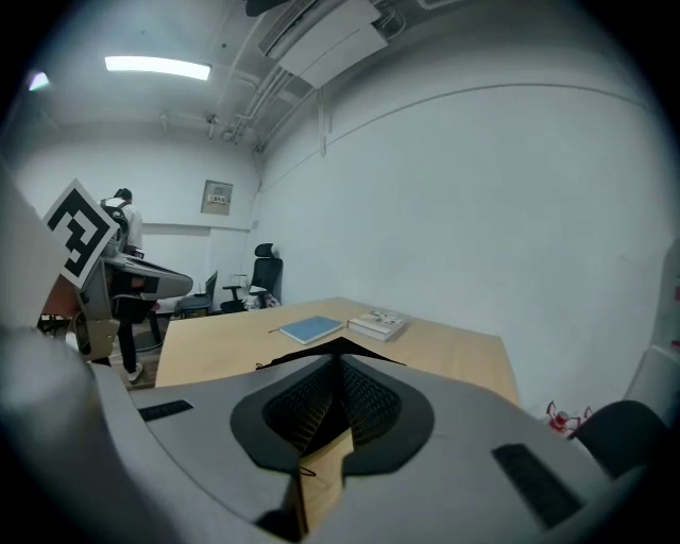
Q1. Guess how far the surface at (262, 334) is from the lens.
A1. 0.51 m.

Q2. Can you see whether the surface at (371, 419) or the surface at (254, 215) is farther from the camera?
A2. The surface at (254, 215) lies farther out.

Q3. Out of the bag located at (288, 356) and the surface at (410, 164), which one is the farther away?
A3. The more distant is the surface at (410, 164).

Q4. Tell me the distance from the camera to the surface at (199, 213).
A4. The depth is 1.80 m.

